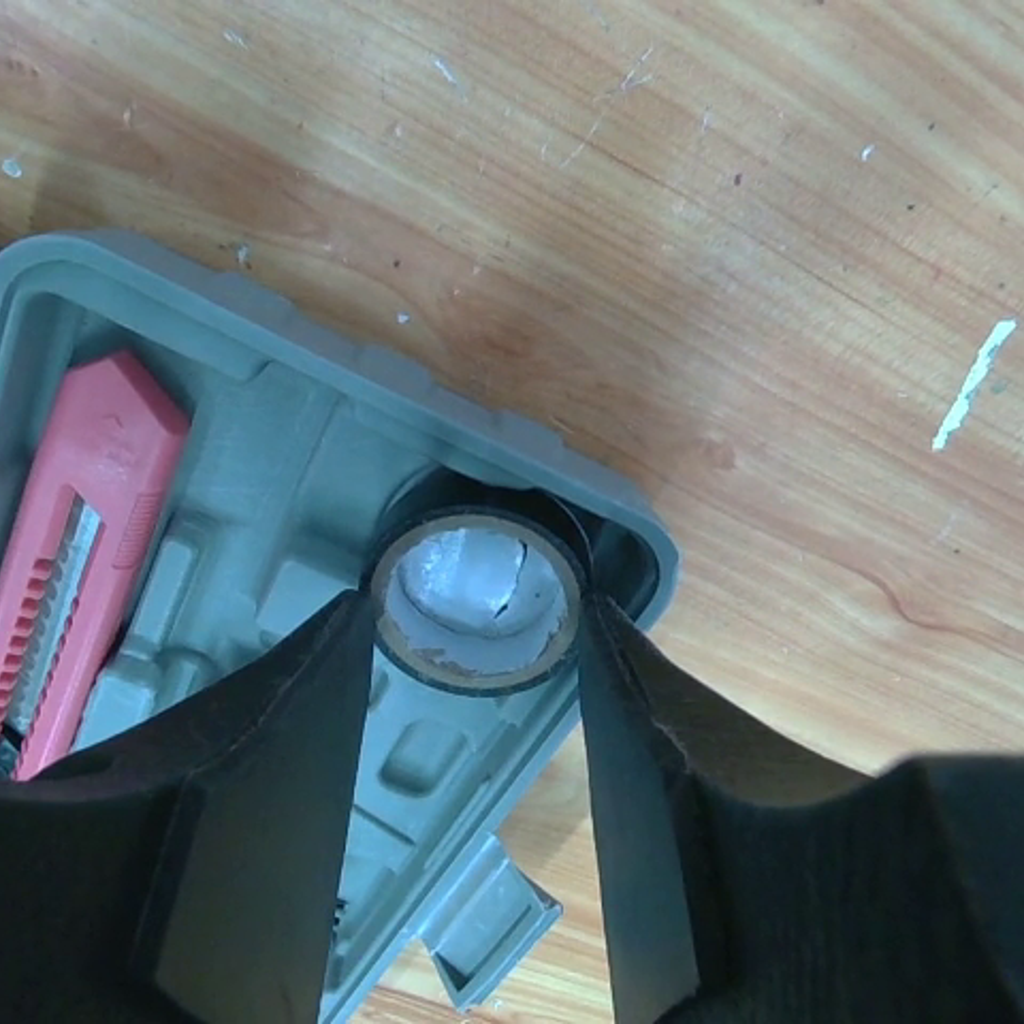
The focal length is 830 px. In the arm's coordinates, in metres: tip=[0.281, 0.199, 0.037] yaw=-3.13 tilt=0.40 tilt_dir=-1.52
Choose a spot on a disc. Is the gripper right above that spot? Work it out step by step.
Disc: pixel (476, 604)
Where the gripper would land: (476, 590)
Offset right in the picture ≈ 0.000 m
Offset up in the picture ≈ -0.003 m
Picture right, in the arm's axes = (cos(yaw), sin(yaw)) = (cos(-3.13), sin(-3.13)) = (-1.000, -0.012)
Picture up, in the arm's axes = (-sin(yaw), cos(yaw)) = (0.012, -1.000)
Move = offset right * picture right + offset up * picture up = 0.000 * (-1.000, -0.012) + (-0.003) * (0.012, -1.000) = (0.000, 0.003) m
New position = tip + move = (0.281, 0.199) + (0.000, 0.003) = (0.281, 0.202) m
Distance to move = sqrt(0.000^2 + 0.003^2) = 0.003 m
Lined up (within 0.02 m)? 0.003 < 0.02, so yes
